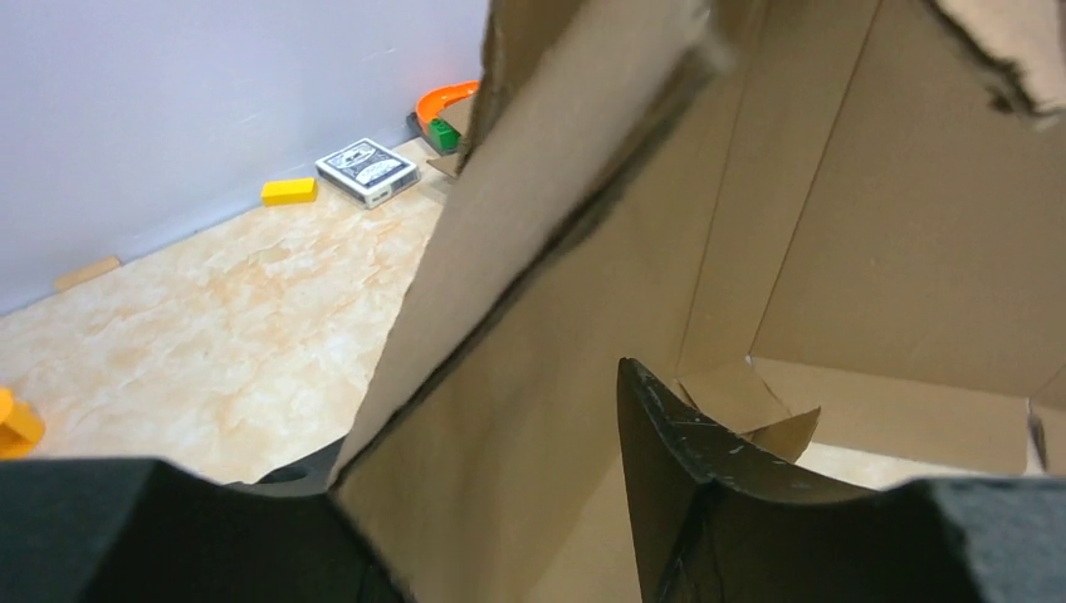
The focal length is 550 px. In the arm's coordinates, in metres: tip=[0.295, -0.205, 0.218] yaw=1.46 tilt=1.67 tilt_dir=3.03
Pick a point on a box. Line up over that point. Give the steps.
Box: pixel (782, 235)
Going straight down, the gripper lands: below the picture
Gap right in the picture ≈ 0.130 m
Gap up in the picture ≈ 0.149 m
Picture right, in the arm's axes = (cos(yaw), sin(yaw)) = (cos(1.46), sin(1.46)) = (0.111, 0.994)
Picture up, in the arm's axes = (-sin(yaw), cos(yaw)) = (-0.994, 0.111)
Move = gap right × picture right + gap up × picture up = 0.130 × (0.111, 0.994) + 0.149 × (-0.994, 0.111) = (-0.134, 0.146) m
Goal = tip + move = (0.295, -0.205) + (-0.134, 0.146) = (0.161, -0.059) m
Length of the move = √((-0.134)² + 0.146²) = 0.198 m
Lined up to begin with (within 0.02 m)? 0.198 ≥ 0.02, so no
